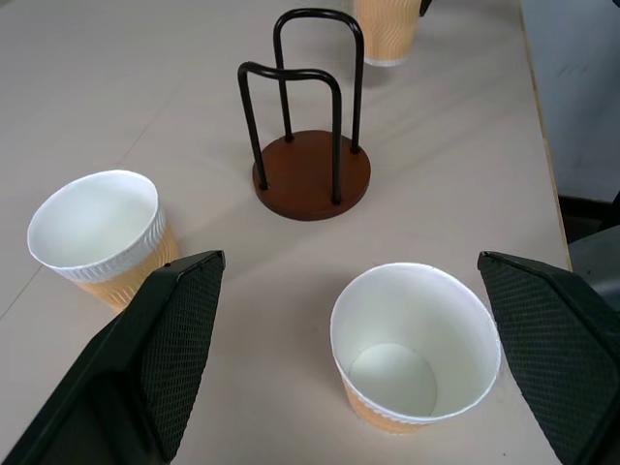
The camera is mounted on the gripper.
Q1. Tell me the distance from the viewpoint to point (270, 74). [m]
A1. 0.214 metres

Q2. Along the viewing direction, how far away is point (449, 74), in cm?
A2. 42.1 centimetres

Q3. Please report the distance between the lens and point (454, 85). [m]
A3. 0.409 metres

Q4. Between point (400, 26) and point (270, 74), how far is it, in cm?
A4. 19.4 centimetres

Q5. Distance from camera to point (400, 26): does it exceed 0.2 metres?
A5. yes

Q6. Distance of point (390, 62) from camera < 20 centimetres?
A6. no

